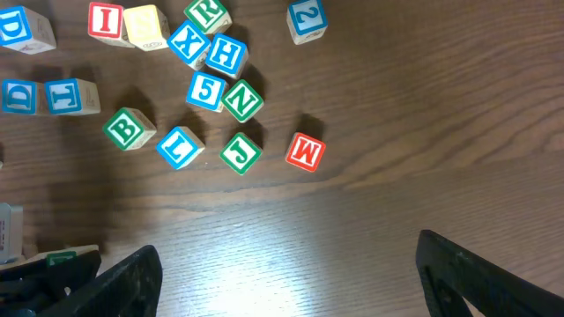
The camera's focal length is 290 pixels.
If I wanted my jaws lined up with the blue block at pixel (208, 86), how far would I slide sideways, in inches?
My estimate is 2.6in left.
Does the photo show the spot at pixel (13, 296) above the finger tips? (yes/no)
No.
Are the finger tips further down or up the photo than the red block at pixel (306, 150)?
The finger tips are further down in the photo.
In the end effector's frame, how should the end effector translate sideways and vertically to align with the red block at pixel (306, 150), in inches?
The gripper should go 1.0in right and 1.4in down.
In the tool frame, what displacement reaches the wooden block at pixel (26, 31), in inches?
Shift 9.0in left, 2.7in up and 8.1in forward.
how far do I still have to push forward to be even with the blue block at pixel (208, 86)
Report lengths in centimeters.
Still 19.6cm.
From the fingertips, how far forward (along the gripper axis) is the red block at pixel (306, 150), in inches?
About 7.1in along the axis.
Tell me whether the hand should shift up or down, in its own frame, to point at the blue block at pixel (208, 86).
The gripper should go up.
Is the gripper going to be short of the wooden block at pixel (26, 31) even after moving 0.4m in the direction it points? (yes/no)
no
